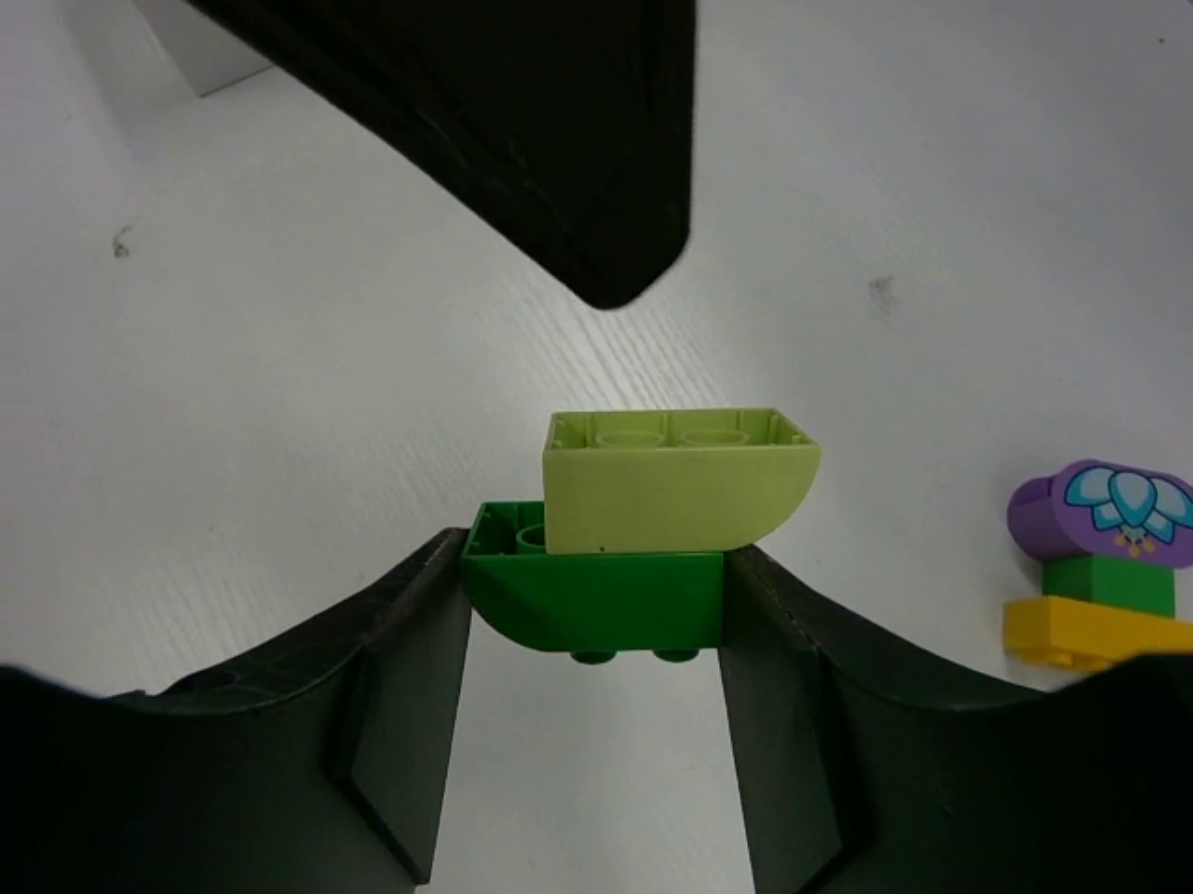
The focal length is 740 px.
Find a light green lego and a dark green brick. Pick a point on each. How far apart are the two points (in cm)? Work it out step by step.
Light green lego: pixel (653, 479), depth ≈ 12.6 cm
Dark green brick: pixel (1115, 582), depth ≈ 27.4 cm
Difference in the image plane ≈ 19.3 cm
Depth difference = 27.4 − 12.6 = 14.8 cm
Distance = √(difference in the image plane² + depth difference²) = √(19.3² + 14.8²) = 24.3 cm
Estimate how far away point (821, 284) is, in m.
0.34
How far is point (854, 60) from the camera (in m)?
0.38
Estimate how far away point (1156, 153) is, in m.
0.37
